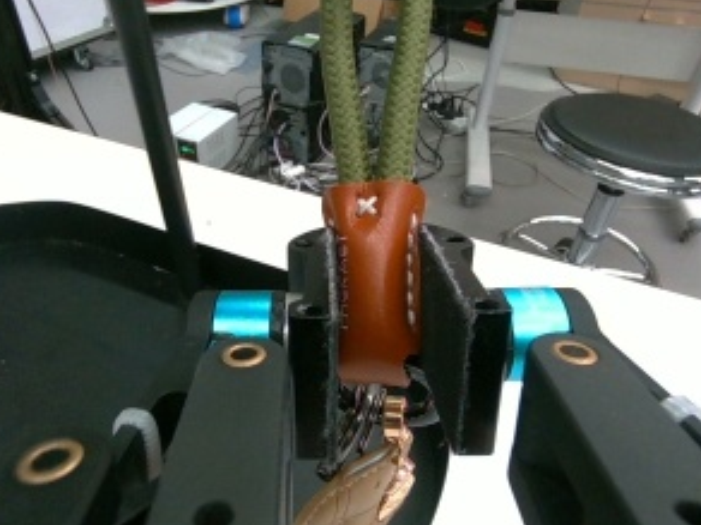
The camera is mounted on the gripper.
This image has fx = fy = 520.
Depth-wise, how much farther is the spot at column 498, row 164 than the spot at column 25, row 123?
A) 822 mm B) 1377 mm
B
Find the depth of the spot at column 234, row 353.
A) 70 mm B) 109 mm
A
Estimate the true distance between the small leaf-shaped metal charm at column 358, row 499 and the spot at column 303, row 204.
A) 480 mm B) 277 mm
B
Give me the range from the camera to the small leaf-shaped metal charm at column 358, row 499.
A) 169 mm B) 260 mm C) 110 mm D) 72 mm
C
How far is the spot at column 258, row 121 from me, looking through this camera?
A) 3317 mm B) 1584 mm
B
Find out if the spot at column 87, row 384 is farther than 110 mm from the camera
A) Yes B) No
A
